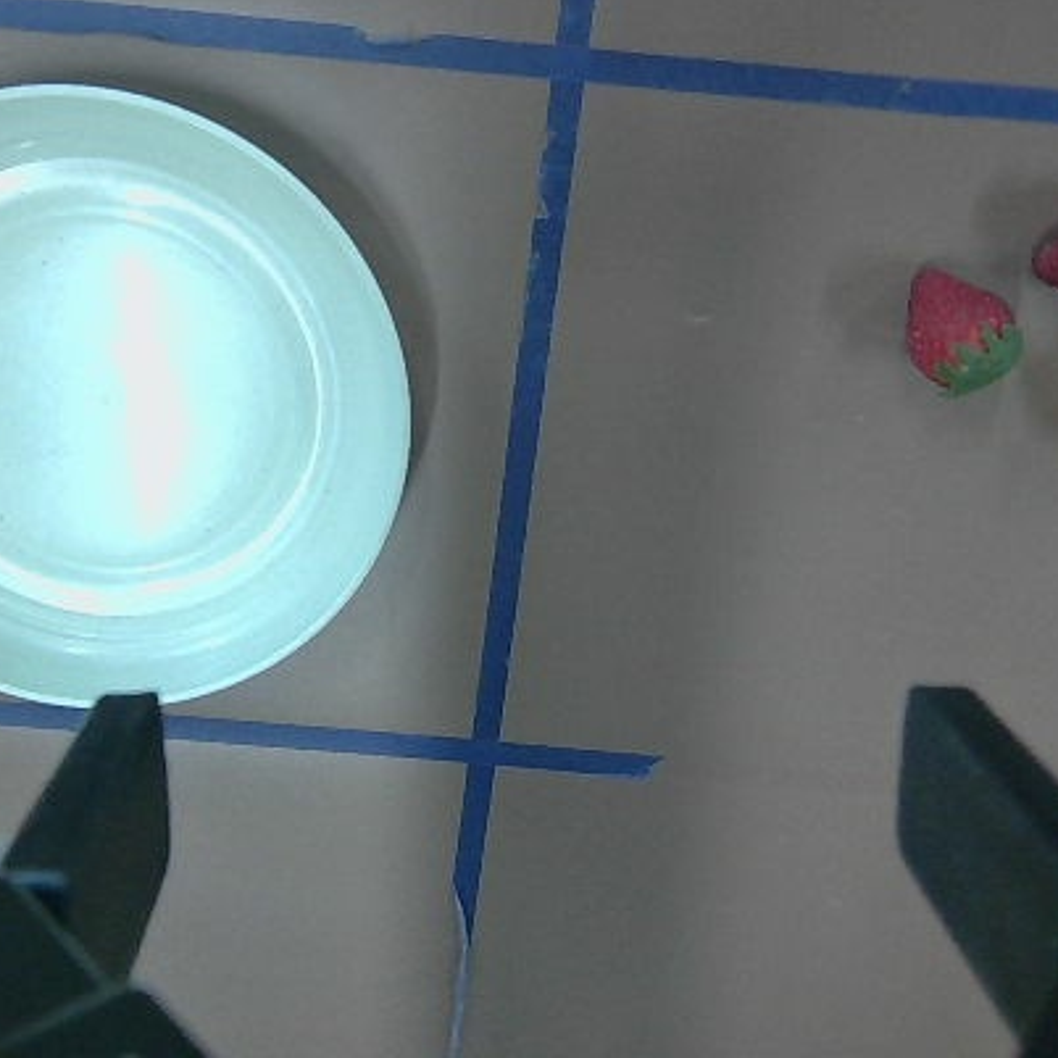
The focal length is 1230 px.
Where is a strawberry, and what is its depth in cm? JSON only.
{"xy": [961, 332], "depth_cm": 36.2}
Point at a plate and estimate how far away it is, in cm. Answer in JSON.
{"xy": [80, 361], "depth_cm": 38.9}
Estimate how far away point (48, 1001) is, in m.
0.084
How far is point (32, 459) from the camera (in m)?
0.398
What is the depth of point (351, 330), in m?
0.376
